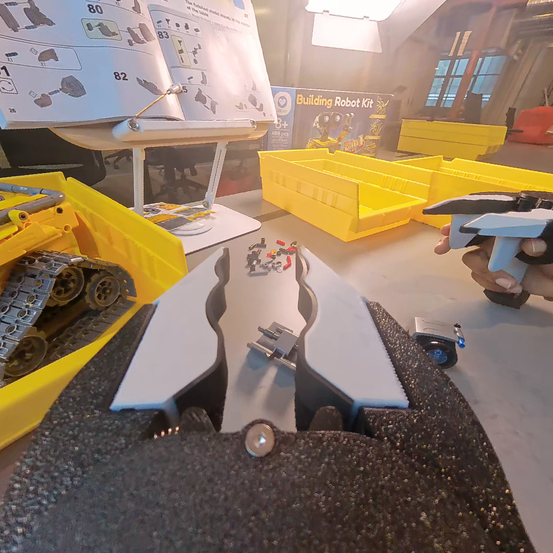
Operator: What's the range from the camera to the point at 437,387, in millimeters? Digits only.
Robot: 68
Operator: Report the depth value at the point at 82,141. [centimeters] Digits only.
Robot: 25.6
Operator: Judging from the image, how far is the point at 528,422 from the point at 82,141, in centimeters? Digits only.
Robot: 46.7
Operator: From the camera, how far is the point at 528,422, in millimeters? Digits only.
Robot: 205
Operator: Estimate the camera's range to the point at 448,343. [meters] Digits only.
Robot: 0.228
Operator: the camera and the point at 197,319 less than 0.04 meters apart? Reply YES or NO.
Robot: NO
